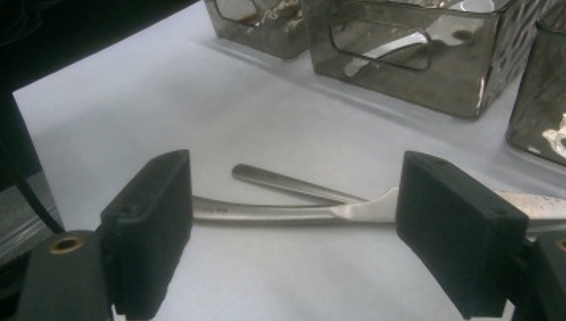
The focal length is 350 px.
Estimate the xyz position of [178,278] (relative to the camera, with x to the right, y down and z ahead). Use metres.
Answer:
(-0.062, 0.070, 0.202)

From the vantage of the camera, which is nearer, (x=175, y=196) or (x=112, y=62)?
(x=175, y=196)

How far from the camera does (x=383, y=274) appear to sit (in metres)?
0.181

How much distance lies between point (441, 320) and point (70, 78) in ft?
1.624

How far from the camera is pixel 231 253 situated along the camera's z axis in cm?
20.7

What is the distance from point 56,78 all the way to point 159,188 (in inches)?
19.40

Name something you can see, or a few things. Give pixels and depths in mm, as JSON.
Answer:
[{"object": "knife", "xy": [285, 212], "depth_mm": 216}]

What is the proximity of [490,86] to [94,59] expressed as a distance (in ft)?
1.587

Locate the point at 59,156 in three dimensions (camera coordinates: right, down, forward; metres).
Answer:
(-0.217, -0.004, 0.321)

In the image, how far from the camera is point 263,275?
19.3 centimetres

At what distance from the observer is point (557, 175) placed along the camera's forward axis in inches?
7.88

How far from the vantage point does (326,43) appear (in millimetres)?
289

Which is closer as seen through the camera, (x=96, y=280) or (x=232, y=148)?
(x=96, y=280)

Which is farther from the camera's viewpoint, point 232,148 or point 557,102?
point 232,148

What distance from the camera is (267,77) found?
1.122ft

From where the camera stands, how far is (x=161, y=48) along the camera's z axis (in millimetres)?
452

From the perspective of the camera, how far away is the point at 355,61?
27.8 centimetres

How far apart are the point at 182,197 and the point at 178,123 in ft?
0.799
